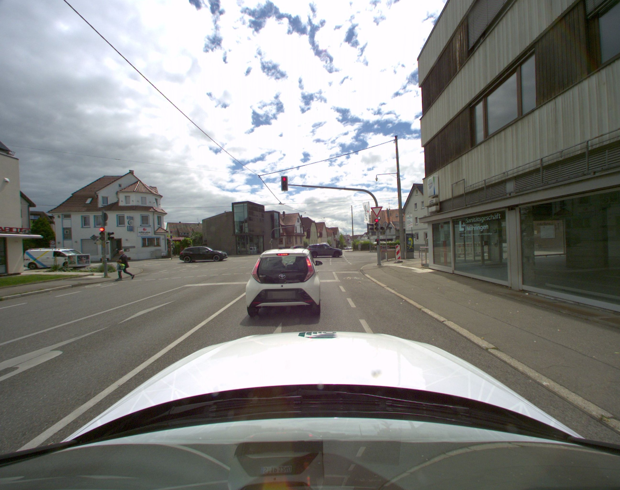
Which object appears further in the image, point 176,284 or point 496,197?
point 176,284

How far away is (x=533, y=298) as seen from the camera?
18.1ft

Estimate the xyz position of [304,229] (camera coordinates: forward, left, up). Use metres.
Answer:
(75.86, 3.07, 4.54)

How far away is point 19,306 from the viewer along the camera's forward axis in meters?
7.41

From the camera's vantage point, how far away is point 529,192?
558cm

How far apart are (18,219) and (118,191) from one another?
76.4 feet

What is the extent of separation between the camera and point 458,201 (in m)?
9.03

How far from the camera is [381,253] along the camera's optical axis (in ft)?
64.2

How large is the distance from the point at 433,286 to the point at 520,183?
145 inches

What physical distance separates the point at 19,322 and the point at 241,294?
16.8 ft

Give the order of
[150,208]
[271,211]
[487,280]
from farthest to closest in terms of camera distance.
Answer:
[271,211] → [150,208] → [487,280]

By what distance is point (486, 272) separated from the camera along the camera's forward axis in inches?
311

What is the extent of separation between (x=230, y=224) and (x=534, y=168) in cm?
4404

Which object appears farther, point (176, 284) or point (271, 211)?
point (271, 211)

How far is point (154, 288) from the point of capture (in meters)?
9.60

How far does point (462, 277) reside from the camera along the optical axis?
8772mm

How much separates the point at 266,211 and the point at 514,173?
49243mm

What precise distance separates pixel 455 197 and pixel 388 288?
471 cm

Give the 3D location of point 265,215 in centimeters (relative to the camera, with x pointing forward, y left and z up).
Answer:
(4898, 1033, 585)

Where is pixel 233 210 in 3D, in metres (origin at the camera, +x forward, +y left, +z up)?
(43.37, 15.04, 6.14)

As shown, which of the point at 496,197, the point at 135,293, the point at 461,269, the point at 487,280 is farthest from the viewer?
the point at 461,269

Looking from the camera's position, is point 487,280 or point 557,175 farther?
point 487,280

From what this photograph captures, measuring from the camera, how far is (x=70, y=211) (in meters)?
33.4
